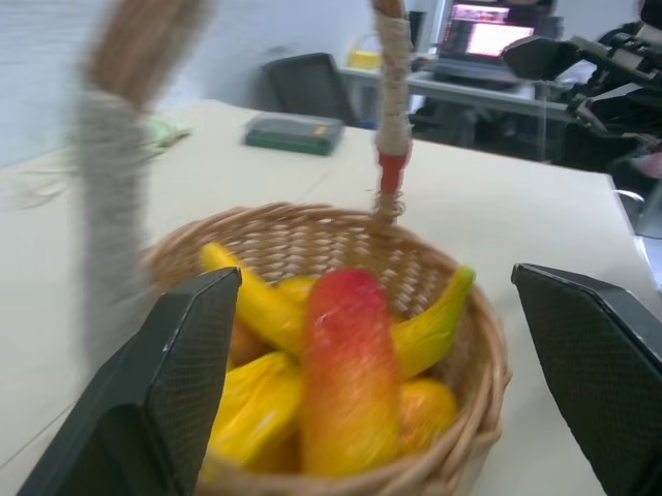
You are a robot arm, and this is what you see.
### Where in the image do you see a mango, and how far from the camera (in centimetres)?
(350, 372), 17.3 centimetres

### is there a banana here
Yes.

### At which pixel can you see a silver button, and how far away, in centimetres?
Not in view.

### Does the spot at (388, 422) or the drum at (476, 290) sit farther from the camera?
Not found.

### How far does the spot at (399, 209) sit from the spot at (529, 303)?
17.4 centimetres.

